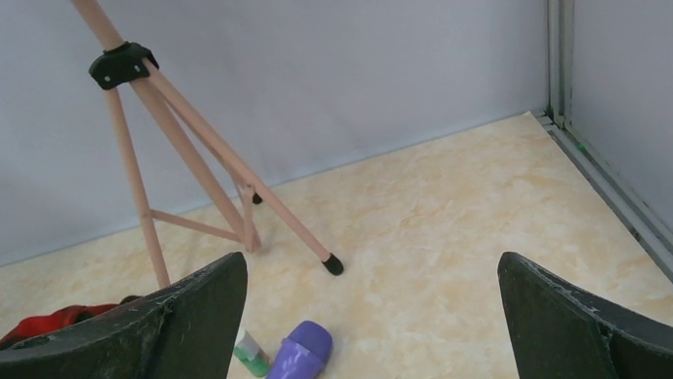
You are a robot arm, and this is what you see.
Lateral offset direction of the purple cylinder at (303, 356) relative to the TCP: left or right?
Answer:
left
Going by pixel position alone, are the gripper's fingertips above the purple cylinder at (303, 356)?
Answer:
yes
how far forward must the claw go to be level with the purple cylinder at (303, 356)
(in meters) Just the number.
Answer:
0.068
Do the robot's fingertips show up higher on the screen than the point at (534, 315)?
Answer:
yes
